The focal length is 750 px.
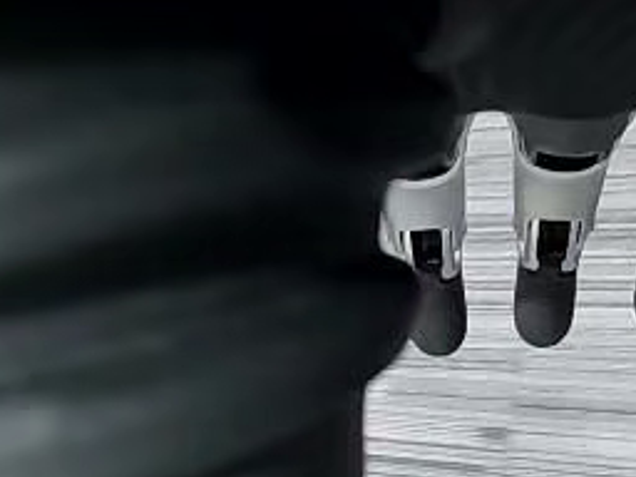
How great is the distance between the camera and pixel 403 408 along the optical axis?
2.101 ft

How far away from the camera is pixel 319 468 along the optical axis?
5.8cm

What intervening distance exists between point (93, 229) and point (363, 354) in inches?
0.85

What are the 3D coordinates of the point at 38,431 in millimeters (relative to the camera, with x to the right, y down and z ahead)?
(-17, 12, 51)

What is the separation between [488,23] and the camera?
7.5 cm

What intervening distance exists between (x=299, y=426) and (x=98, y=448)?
0.013m

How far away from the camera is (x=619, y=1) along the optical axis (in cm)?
7.6

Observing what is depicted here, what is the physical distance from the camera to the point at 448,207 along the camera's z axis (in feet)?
0.532

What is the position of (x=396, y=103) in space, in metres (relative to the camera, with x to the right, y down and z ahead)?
(0.006, -0.010, 0.060)

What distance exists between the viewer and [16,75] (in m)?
0.046

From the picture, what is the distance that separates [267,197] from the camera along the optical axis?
53 millimetres

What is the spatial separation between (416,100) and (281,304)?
0.065 ft

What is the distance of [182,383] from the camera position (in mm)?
51

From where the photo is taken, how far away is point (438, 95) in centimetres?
6.5

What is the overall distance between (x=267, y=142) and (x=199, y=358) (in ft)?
0.048

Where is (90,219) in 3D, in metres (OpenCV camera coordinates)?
(-0.013, -0.001, 0.048)
